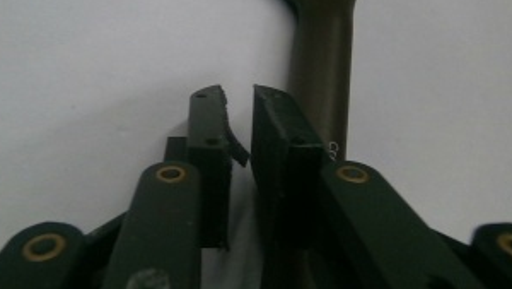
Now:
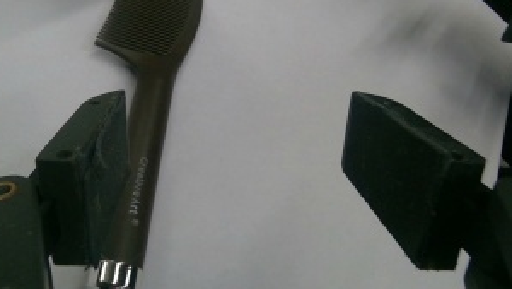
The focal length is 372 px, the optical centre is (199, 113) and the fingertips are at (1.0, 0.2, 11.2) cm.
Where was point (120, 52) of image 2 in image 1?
out of view
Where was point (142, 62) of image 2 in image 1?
out of view
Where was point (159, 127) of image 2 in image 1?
[340, 92]
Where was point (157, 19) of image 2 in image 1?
out of view
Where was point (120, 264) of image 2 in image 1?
out of view
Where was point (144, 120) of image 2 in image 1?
[320, 80]
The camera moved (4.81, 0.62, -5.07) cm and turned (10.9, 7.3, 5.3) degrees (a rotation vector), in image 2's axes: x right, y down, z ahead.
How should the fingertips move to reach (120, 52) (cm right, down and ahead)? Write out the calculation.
Match in image 1: out of view, so can't triangulate
Depth ≈ 19.3 cm
Right of the camera = (x - centre x) * depth / focal length = (120 - 199) * 19.3 / 372 = -4.1 cm
Down from the camera = (y - centre y) * depth / focal length = (52 - 113) * 19.3 / 372 = -3.2 cm
Offset = (right, down, depth) - fingertips = (-4.1, -3.2, 19.3) - (1.0, 0.2, 11.2) = (-5.1, -3.4, 8.1) cm
Would closing now pinch that exact spot? no
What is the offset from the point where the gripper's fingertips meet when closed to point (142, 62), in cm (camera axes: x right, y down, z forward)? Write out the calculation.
Match in image 1: out of view, so can't triangulate
Depth ≈ 19.2 cm
Right of the camera = (x - centre x) * depth / focal length = (142 - 199) * 19.2 / 372 = -2.9 cm
Down from the camera = (y - centre y) * depth / focal length = (62 - 113) * 19.2 / 372 = -2.6 cm
Offset = (right, down, depth) - fingertips = (-2.9, -2.6, 19.2) - (1.0, 0.2, 11.2) = (-3.9, -2.8, 8.0) cm
Would closing now pinch that exact spot? no
